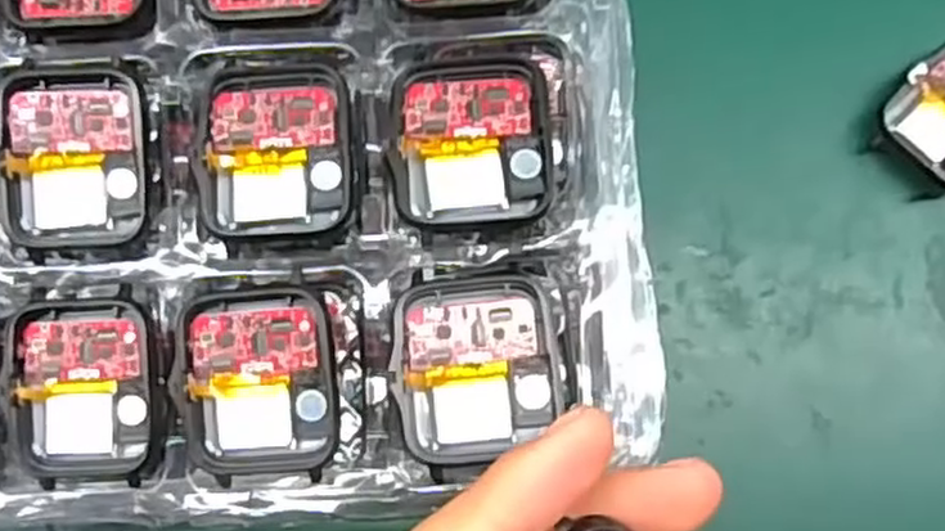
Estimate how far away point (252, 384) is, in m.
0.213
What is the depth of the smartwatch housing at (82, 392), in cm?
22.9
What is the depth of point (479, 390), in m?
0.211
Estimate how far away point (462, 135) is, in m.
0.218
